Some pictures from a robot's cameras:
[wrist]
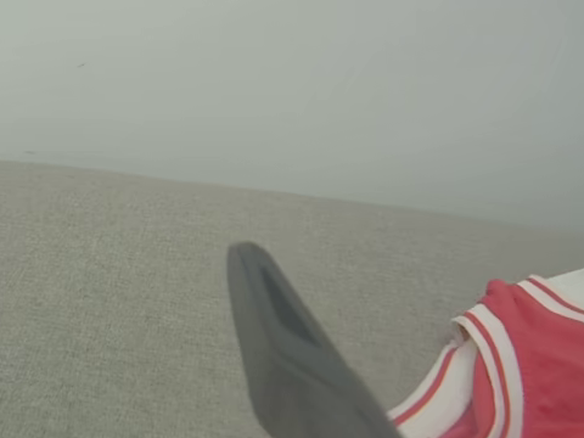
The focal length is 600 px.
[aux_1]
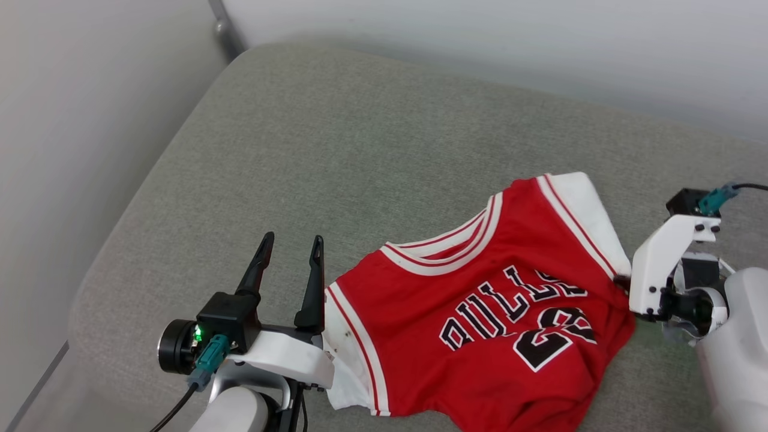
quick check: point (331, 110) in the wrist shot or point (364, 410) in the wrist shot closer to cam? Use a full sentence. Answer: Out of point (331, 110) in the wrist shot and point (364, 410) in the wrist shot, closest to the camera is point (364, 410) in the wrist shot.
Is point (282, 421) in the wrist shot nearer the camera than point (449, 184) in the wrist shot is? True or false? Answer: True.
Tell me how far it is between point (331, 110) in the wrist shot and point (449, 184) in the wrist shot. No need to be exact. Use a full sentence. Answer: A string stretched from point (331, 110) in the wrist shot to point (449, 184) in the wrist shot would measure 0.15 meters.
